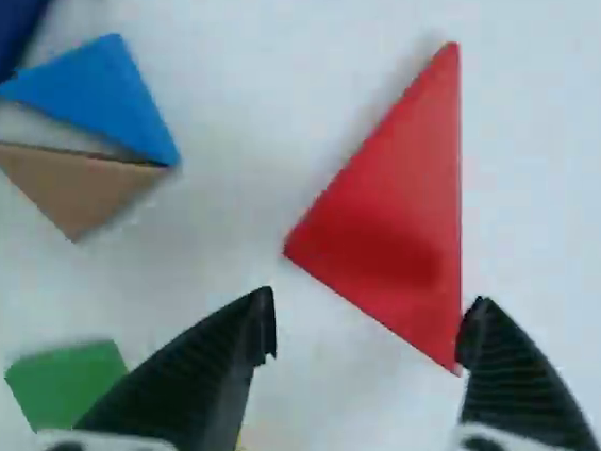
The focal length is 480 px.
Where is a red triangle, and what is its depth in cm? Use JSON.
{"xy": [399, 214], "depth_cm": 13.7}
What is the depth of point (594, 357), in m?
0.157
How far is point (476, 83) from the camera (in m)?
0.124
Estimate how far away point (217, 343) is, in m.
0.102
